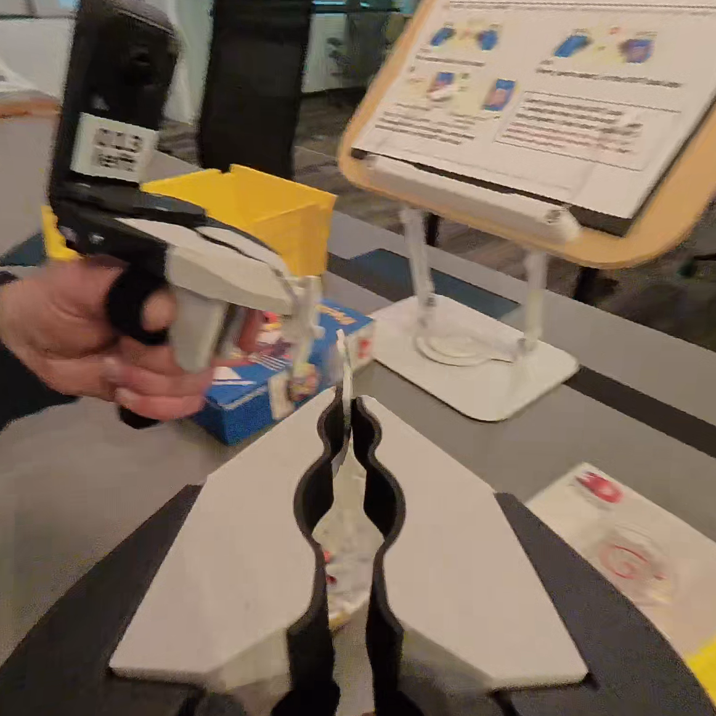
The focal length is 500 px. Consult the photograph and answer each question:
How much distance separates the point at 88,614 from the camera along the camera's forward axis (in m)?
0.064

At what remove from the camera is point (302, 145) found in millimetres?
4335

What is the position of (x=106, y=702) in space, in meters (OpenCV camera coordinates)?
(-0.031, 0.042, 0.053)

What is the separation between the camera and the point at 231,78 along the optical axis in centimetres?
150.6

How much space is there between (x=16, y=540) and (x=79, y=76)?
28.9cm

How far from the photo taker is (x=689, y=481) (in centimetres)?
40.5

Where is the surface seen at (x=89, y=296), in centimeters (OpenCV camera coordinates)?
(-12.6, -2.5, 23.8)

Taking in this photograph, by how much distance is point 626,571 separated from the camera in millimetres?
328

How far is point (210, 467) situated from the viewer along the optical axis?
396mm

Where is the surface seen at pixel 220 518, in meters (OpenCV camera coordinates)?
(-0.025, 0.029, 0.083)

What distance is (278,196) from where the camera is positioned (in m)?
0.734

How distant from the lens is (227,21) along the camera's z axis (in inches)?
59.33

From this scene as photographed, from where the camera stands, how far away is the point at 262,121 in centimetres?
142.5
